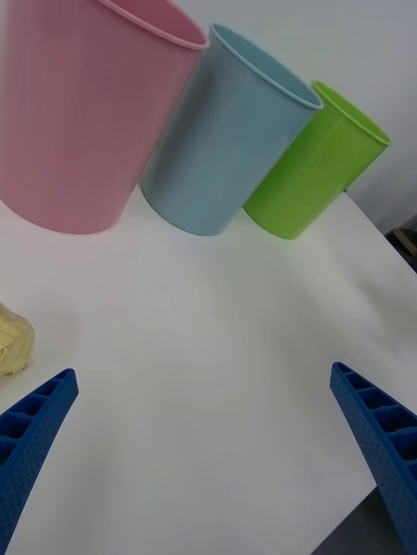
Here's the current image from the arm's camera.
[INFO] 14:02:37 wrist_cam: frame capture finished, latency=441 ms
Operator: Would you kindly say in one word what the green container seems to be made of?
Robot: Plastic
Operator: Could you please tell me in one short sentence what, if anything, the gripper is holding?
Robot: The gripper is not holding anything.
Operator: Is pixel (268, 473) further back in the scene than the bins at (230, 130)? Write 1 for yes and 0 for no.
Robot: 0
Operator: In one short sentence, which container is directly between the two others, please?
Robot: The blue container is between the pink one and the green one.
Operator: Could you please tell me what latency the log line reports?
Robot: 441 ms
